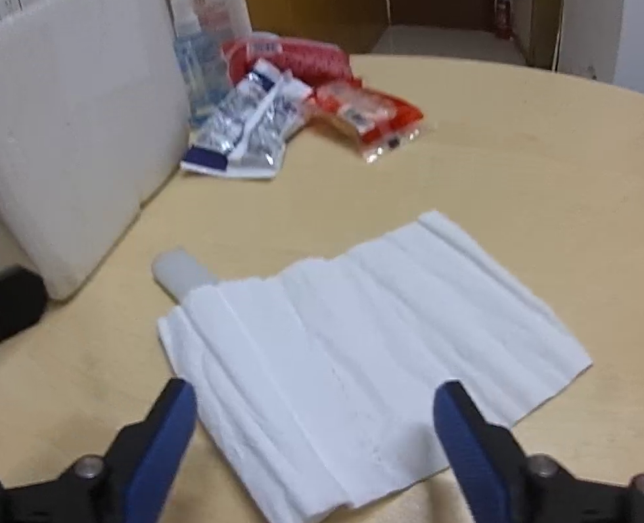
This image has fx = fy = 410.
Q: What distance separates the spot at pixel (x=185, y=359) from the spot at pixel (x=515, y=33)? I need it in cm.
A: ~383.5 cm
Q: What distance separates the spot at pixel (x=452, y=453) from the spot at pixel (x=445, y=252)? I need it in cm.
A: ~11.7 cm
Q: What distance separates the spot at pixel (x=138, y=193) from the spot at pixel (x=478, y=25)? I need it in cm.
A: ~405.0 cm
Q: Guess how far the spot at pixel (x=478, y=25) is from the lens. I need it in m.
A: 3.201 m from the camera.
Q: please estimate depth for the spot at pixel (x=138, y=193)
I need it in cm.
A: 25.4 cm, roughly.
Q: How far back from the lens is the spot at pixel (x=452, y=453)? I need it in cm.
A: 9.6 cm from the camera.
